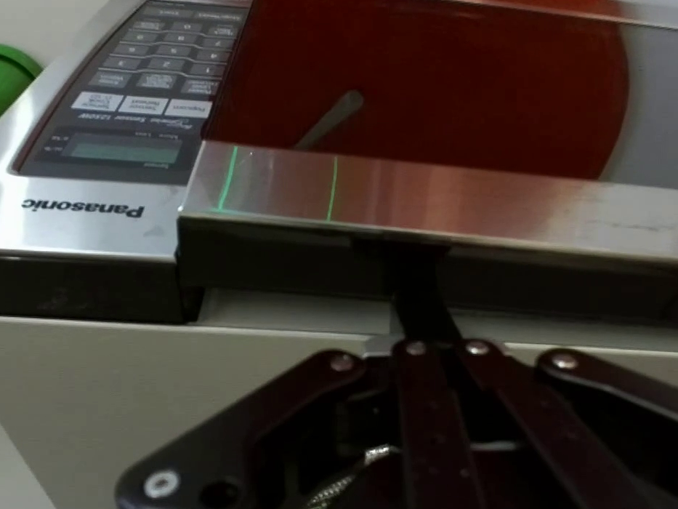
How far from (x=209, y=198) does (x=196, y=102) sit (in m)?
0.097

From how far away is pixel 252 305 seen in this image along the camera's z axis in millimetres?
189

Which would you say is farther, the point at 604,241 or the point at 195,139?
the point at 195,139

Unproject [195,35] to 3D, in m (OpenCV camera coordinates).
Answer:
(-0.080, -0.121, 0.293)

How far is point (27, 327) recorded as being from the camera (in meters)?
0.178

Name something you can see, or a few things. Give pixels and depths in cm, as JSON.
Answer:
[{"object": "dark grey keypad panel", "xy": [159, 76], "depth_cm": 25.3}]

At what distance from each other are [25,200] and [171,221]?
51mm

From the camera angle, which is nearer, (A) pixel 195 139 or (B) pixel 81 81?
(A) pixel 195 139

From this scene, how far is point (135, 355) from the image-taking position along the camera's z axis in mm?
189

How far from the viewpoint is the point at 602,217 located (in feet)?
0.590

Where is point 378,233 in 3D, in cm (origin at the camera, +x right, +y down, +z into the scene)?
(1.2, -0.6, 16.0)

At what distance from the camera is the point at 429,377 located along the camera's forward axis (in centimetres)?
11.2

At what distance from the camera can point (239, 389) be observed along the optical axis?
0.670 feet

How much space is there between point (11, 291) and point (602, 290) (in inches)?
7.57

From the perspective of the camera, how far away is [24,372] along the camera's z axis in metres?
0.196

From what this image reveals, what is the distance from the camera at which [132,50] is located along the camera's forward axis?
0.272 meters

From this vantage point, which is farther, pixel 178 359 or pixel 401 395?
pixel 178 359

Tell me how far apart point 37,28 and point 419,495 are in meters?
0.459
